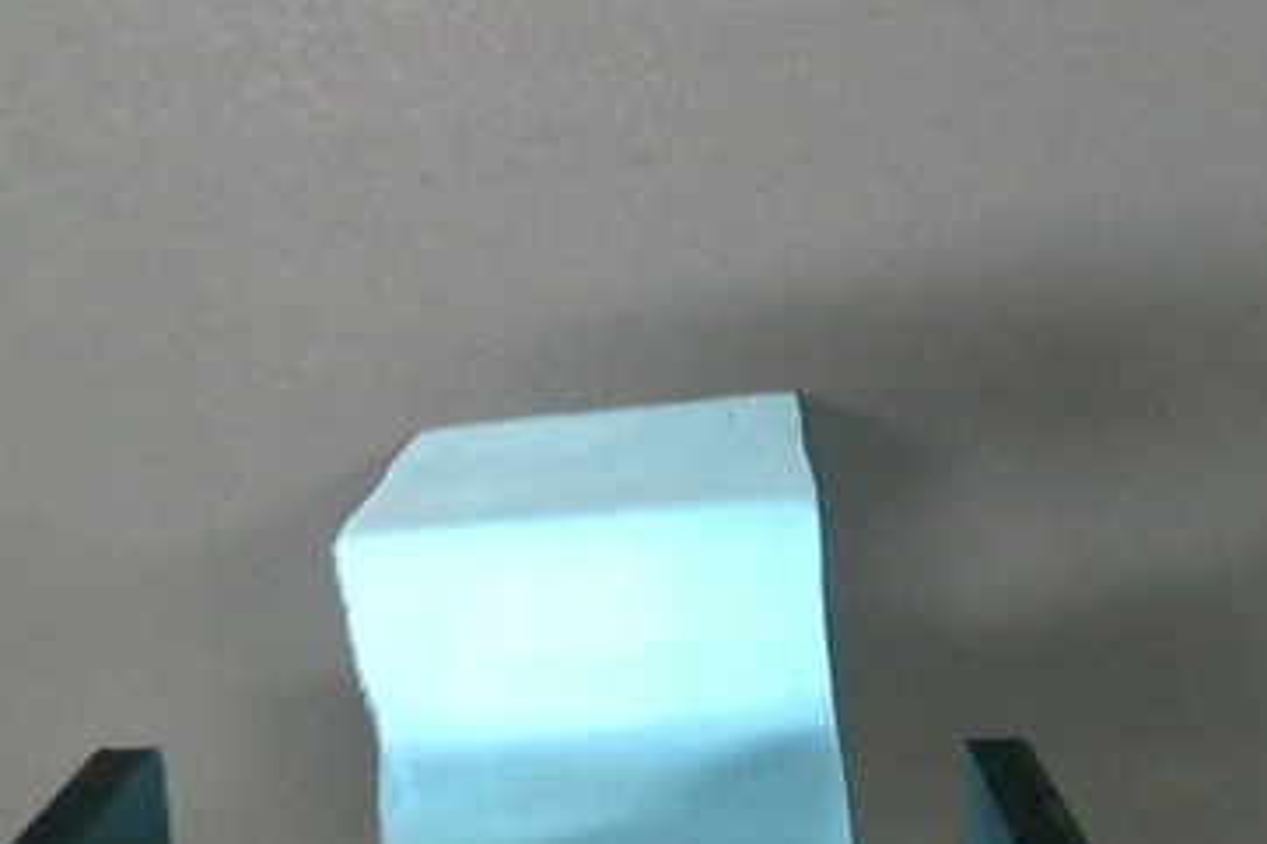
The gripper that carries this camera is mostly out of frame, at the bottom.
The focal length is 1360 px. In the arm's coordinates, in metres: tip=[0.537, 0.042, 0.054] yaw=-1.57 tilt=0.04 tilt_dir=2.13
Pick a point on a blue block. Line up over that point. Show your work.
Blue block: at (586, 593)
Where the gripper would land: (569, 832)
Offset right in the picture ≈ 0.004 m
Offset up in the picture ≈ 0.031 m
Picture right, in the arm's axes = (cos(yaw), sin(yaw)) = (cos(-1.57), sin(-1.57)) = (0.001, -1.000)
Picture up, in the arm's axes = (-sin(yaw), cos(yaw)) = (1.000, 0.001)
Move = offset right × picture right + offset up × picture up = 0.004 × (0.001, -1.000) + 0.031 × (1.000, 0.001) = (0.031, -0.004) m
Goal = tip + move = (0.537, 0.042) + (0.031, -0.004) = (0.568, 0.038) m
Distance to move = √(0.031² + (-0.004)²) = 0.031 m
Lined up before the move (within 0.02 m)? 0.031 ≥ 0.02, so no
